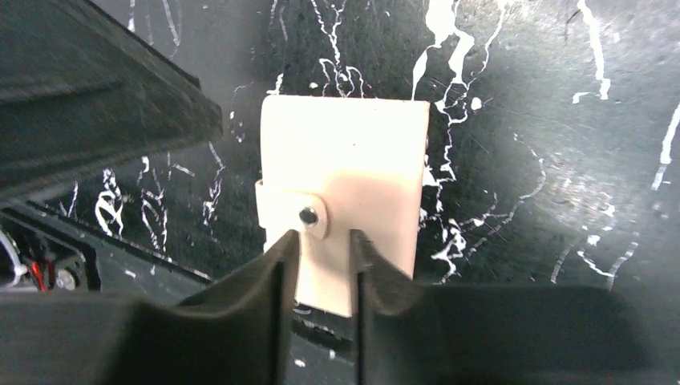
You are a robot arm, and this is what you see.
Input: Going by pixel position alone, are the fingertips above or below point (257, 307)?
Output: above
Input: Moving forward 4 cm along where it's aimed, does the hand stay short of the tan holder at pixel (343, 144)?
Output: no
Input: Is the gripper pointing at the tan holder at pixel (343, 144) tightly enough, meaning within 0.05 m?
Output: yes
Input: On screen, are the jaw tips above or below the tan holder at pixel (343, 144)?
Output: below
